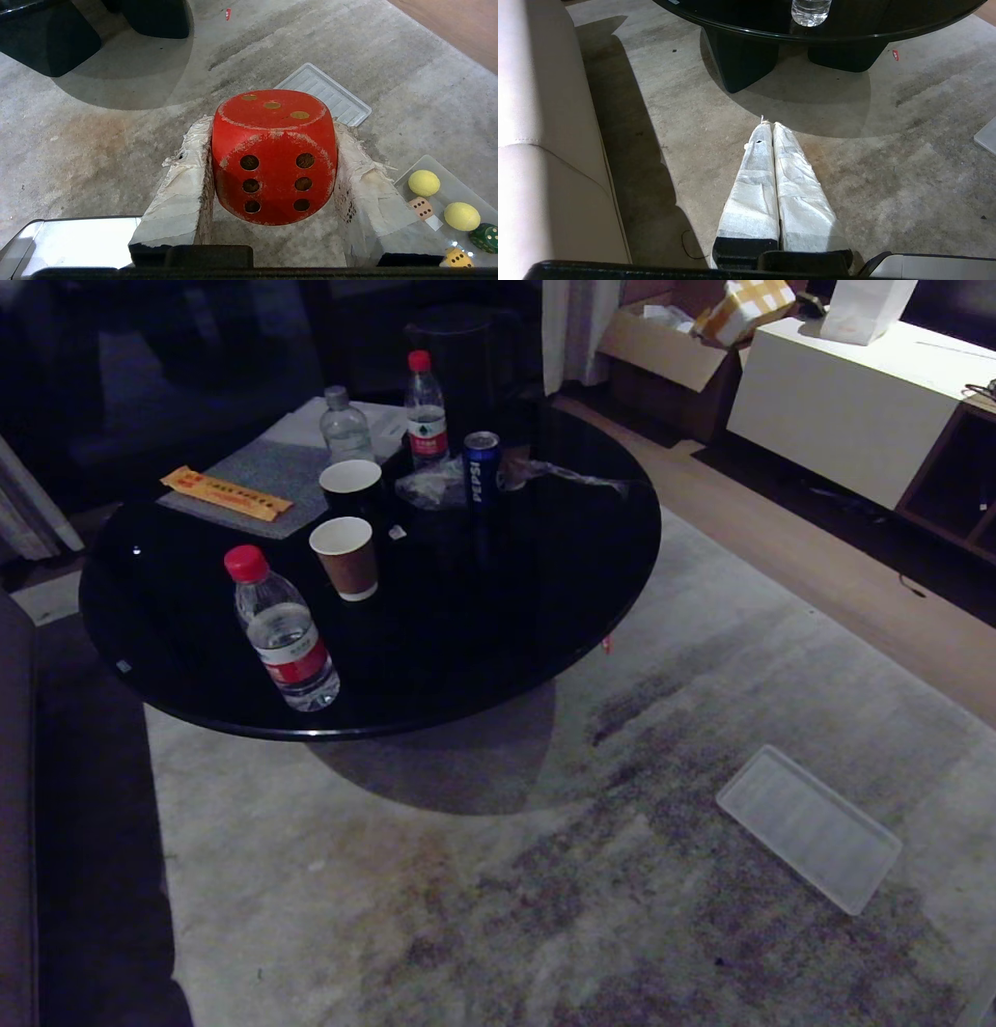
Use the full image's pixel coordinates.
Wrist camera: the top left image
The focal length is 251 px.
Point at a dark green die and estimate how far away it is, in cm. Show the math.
Location: (484, 237)
Edge pixels: (483, 223), (483, 250)
Span in pixels = 250 - 223 = 27 px
Physical span ≈ 6.0 cm
Depth = focal length · physical span / span in pixels = 251 · 6.0 / 27 = 55.8 cm
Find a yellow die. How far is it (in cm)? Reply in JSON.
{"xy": [457, 258], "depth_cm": 52.9}
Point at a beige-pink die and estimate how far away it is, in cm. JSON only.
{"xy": [420, 206], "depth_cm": 57.3}
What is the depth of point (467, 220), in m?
0.553
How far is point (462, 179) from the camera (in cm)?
64.0
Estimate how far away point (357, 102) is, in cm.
75.0
